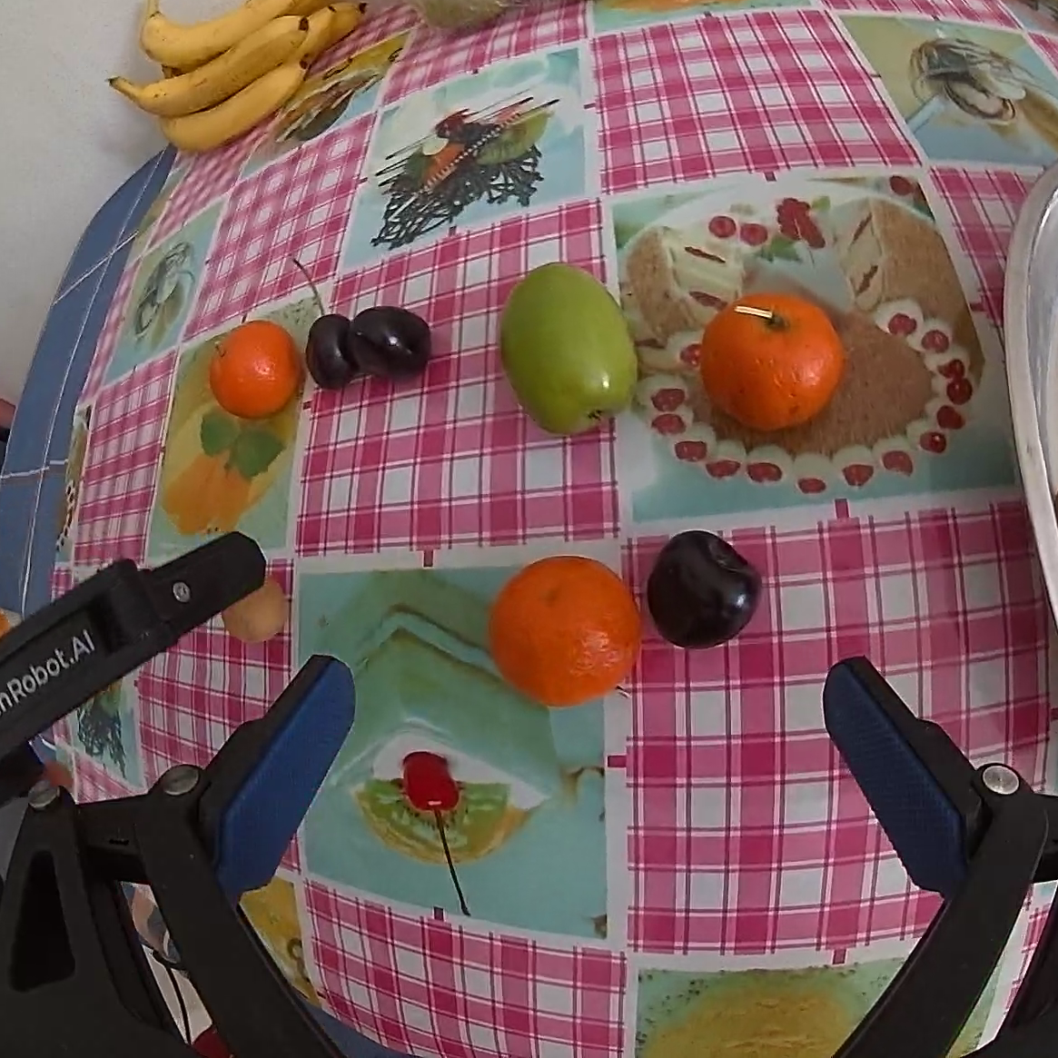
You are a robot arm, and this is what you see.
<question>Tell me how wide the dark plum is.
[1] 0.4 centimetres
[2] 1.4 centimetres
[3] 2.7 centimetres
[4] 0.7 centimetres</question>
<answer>[3] 2.7 centimetres</answer>
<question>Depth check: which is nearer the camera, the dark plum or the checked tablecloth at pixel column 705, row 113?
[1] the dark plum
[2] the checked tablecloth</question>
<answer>[1] the dark plum</answer>
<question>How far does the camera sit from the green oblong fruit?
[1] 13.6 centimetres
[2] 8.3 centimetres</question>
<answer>[1] 13.6 centimetres</answer>
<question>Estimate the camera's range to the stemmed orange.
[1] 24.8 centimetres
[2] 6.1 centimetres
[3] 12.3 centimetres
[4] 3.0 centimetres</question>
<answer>[3] 12.3 centimetres</answer>
